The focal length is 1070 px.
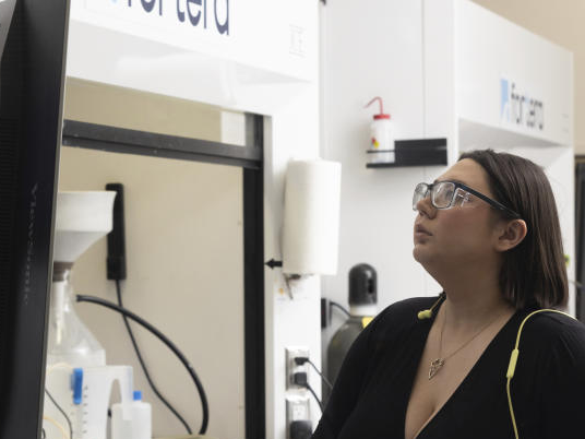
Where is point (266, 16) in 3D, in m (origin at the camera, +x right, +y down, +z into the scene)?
(-0.07, -0.55, 2.96)

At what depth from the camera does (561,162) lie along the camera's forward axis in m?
5.41

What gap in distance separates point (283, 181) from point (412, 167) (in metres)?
0.83

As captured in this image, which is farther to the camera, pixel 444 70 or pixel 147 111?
pixel 444 70

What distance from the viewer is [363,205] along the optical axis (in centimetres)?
399

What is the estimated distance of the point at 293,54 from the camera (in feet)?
10.1

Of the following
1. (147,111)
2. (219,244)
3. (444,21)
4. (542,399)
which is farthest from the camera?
(444,21)

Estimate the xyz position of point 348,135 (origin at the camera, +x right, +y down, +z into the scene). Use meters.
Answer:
(0.21, -0.31, 4.00)

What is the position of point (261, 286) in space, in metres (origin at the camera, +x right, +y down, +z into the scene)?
(-0.09, 0.20, 3.28)

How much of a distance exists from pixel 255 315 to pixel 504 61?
181 cm

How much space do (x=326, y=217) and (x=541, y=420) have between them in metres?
1.72

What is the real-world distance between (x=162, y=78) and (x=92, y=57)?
0.23 m

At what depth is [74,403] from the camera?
272 centimetres

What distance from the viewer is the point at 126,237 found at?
3471 millimetres

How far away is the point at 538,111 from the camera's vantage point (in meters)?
4.94

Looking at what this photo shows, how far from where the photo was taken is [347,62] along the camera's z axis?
4005 mm

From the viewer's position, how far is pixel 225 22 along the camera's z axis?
9.14 ft

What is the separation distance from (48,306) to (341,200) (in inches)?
117

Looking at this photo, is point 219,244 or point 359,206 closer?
point 219,244

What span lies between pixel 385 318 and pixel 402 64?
7.50 feet

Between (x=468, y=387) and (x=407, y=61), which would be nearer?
(x=468, y=387)

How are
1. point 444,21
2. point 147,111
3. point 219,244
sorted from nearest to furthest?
point 147,111 < point 219,244 < point 444,21

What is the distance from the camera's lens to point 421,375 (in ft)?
5.57
